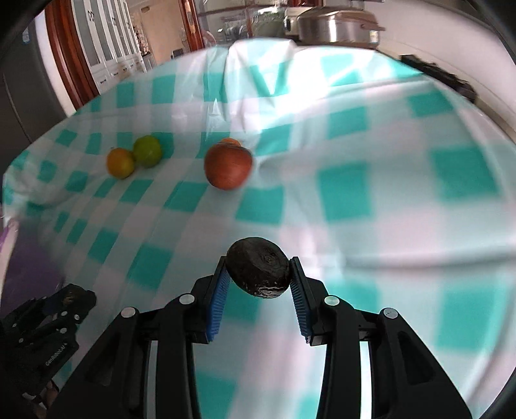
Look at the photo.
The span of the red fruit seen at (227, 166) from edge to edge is 6.4 cm.
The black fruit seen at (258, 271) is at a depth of 9.6 cm.
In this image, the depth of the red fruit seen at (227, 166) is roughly 23.4 cm.
